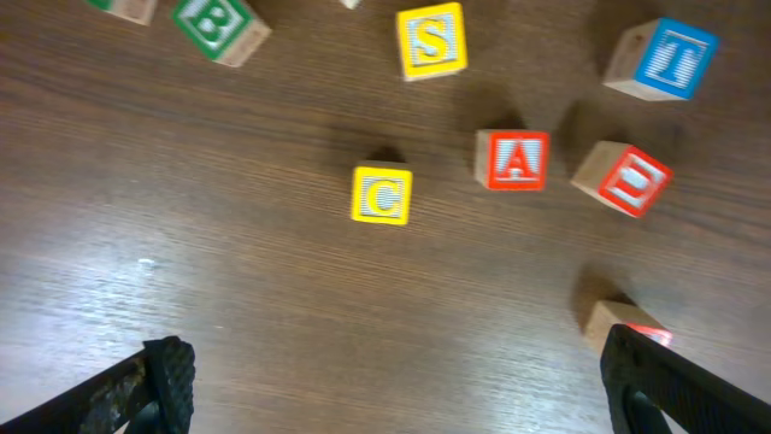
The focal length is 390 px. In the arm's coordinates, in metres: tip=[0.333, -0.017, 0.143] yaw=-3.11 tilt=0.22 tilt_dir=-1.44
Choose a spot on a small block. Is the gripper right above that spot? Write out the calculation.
Small block: at (381, 179)
Going straight down, the gripper lands at: (390, 227)
Offset right in the picture ≈ -0.005 m
Offset up in the picture ≈ 0.027 m
Picture right, in the arm's axes = (cos(yaw), sin(yaw)) = (cos(-3.11), sin(-3.11)) = (-1.000, -0.032)
Picture up, in the arm's axes = (-sin(yaw), cos(yaw)) = (0.032, -1.000)
Move = offset right × picture right + offset up × picture up = -0.005 × (-1.000, -0.032) + 0.027 × (0.032, -1.000) = (0.006, -0.027) m
Goal = tip + move = (0.333, -0.017) + (0.006, -0.027) = (0.339, -0.044) m
Distance to move = √(0.006² + (-0.027)²) = 0.028 m
Lined up (within 0.02 m)? 0.028 ≥ 0.02, so no
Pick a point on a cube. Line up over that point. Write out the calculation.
Cube: at (665, 50)
Going straight down, the gripper lands at: (390, 227)
Offset right in the picture ≈ 0.132 m
Offset up in the picture ≈ 0.092 m
Picture right, in the arm's axes = (cos(yaw), sin(yaw)) = (cos(-3.11), sin(-3.11)) = (-1.000, -0.032)
Picture up, in the arm's axes = (-sin(yaw), cos(yaw)) = (0.032, -1.000)
Move = offset right × picture right + offset up × picture up = 0.132 × (-1.000, -0.032) + 0.092 × (0.032, -1.000) = (-0.129, -0.096) m
Goal = tip + move = (0.333, -0.017) + (-0.129, -0.096) = (0.204, -0.113) m
Distance to move = √((-0.129)² + (-0.096)²) = 0.161 m
Already lined up (within 0.02 m)? 0.161 ≥ 0.02, so no
